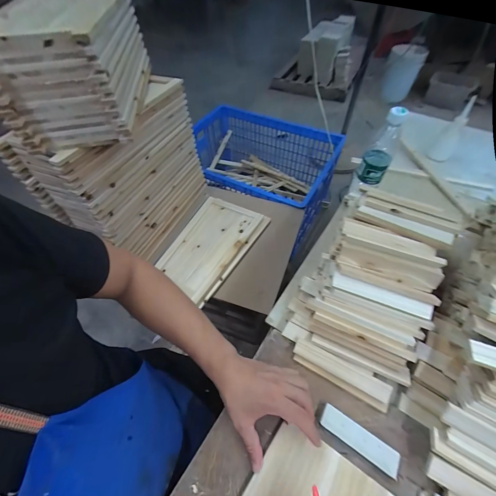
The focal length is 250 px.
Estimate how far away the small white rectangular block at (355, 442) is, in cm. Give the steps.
Edge pixels: (322, 411), (398, 468)
Actual span ≈ 14.1 cm
Span in pixels = sqrt((398 - 322)^2 + (468 - 411)^2) = 95 px
Depth = focal length * actual span / span in pixels = 250 * 14.1 / 95 = 37.1 cm
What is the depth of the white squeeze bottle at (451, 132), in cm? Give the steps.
Edge pixels: (476, 94), (434, 161)
Actual span ≈ 22.7 cm
Span in pixels = sqrt((476 - 434)^2 + (161 - 94)^2) = 79 px
Depth = focal length * actual span / span in pixels = 250 * 22.7 / 79 = 71.8 cm
